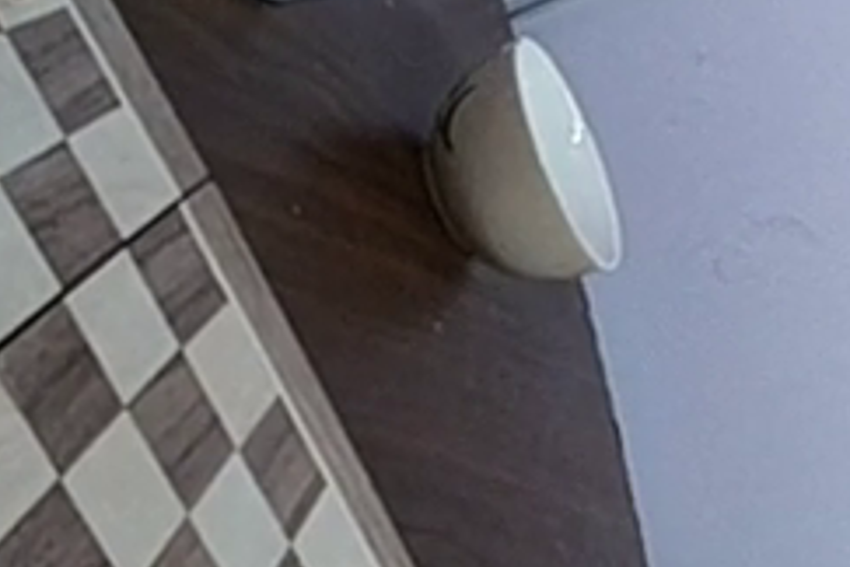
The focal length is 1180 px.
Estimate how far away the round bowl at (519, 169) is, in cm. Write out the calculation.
True span ≈ 10.1 cm
Opposite edges: (471, 76), (565, 279)
Span in pixels = √((565 - 471)² + (279 - 76)²) = 224 px
Distance = focal length × true span / span in pixels = 1180 × 10.1 / 224 = 53.2 cm
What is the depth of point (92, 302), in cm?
26.2
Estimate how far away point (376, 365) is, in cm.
43.4
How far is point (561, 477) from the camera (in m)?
0.577
